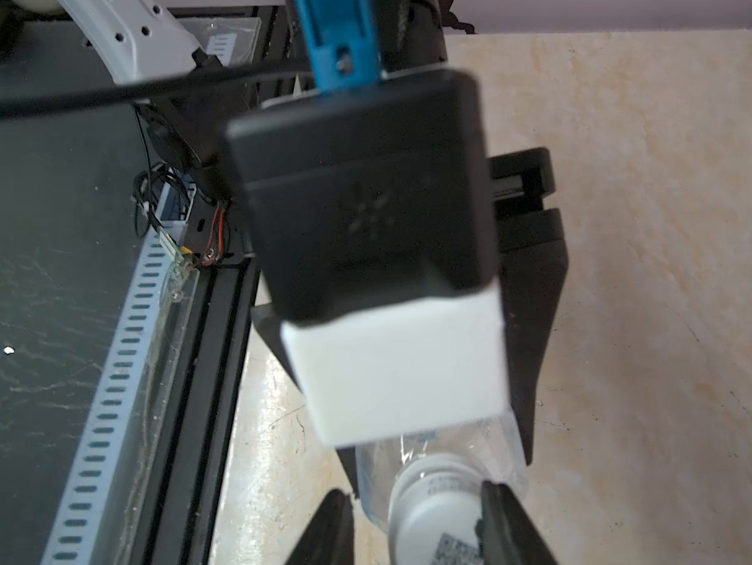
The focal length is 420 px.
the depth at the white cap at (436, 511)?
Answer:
9.7 centimeters.
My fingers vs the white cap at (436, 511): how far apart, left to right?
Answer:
Right: 0.4 centimeters.
